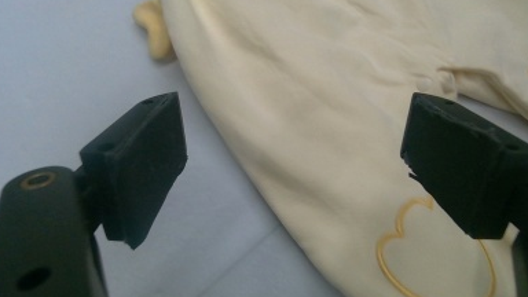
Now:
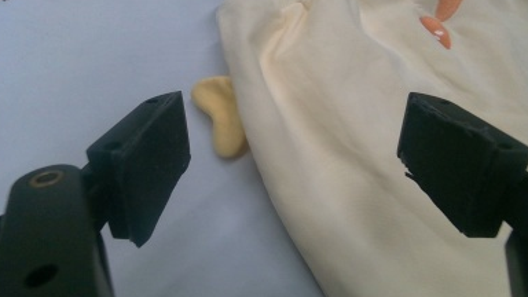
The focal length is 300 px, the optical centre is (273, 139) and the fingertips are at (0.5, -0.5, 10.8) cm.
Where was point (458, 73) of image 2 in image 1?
out of view
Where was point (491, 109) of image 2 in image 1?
[396, 27]
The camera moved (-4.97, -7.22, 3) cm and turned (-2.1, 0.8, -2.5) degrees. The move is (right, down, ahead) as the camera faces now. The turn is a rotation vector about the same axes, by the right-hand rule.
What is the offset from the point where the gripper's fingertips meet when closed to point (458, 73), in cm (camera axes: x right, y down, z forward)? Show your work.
Same point in image 1: out of view, so can't triangulate
Depth ≈ 20.0 cm
Right of the camera ≈ 12.5 cm
Down from the camera ≈ -4.4 cm
Offset = (right, down, depth) − fingertips = (12.5, -4.4, 20.0) − (0.5, -0.5, 10.8) = (12.0, -3.9, 9.2) cm
Between the fingers? no
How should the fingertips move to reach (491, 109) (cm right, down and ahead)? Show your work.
Same point in image 1: (396, 27)
Lens distortion: small
Without the rotation = (396, 27) rotated by (2.1, -0.8, 2.5) degrees = (398, 20)
Parallax in x = 398 − 491 = -93 px
Pixels from centre = 398 − 273 = 125 px
Depth = (focal length × move right − pixels from centre × move ahead) / parallax = (300 × (-4.97) − 125 × 3) / (-93) = (-1491 − 375) / (-93) = -1866 / (-93) = 20.1 cm
Right of the camera ≈ 14.8 cm
Down from the camera ≈ -2.0 cm
Offset = (right, down, depth) − fingertips = (14.8, -2.0, 20.1) − (0.5, -0.5, 10.8) = (14.3, -1.5, 9.3) cm
Between the fingers? no
